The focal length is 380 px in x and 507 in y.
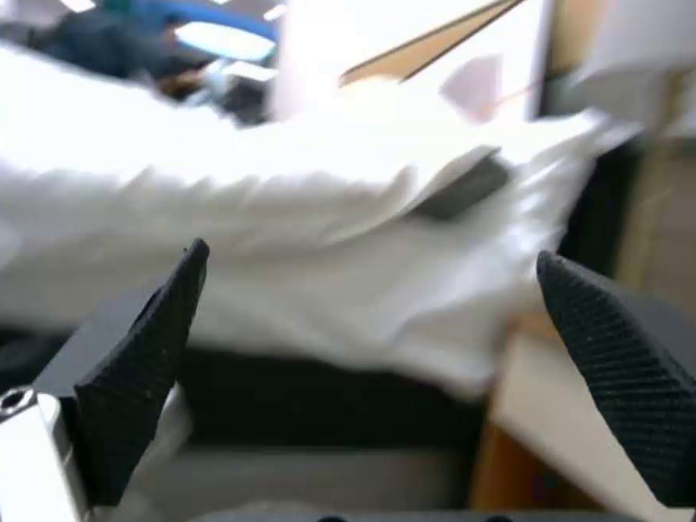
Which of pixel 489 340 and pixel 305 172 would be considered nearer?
pixel 305 172

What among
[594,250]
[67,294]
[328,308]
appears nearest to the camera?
[67,294]

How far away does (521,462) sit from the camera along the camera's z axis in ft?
2.581

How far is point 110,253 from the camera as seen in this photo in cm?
42.7

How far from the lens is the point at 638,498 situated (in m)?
0.526

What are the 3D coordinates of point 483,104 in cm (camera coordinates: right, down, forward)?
(40.1, -34.7, 113.4)

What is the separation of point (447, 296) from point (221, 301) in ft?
1.271

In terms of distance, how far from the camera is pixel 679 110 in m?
0.610

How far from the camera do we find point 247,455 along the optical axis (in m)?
0.573

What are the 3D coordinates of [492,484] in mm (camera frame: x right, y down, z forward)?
(291, 339, 764)

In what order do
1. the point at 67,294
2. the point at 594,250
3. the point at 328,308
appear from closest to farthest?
the point at 67,294, the point at 328,308, the point at 594,250

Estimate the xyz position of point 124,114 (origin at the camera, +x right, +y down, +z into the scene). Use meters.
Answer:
(-0.262, -0.129, 0.445)

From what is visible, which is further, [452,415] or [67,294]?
[452,415]

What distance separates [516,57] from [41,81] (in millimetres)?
1053

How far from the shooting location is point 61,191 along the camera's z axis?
0.391 meters

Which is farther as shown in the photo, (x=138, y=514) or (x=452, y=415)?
(x=452, y=415)

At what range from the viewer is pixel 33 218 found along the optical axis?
38.6cm

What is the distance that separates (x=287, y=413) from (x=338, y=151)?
1.056ft

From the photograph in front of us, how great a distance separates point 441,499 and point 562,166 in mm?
595

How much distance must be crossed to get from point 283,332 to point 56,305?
278 millimetres

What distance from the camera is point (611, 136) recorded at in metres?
0.799

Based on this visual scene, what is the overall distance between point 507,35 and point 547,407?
81.3cm

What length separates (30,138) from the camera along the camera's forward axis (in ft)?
1.274
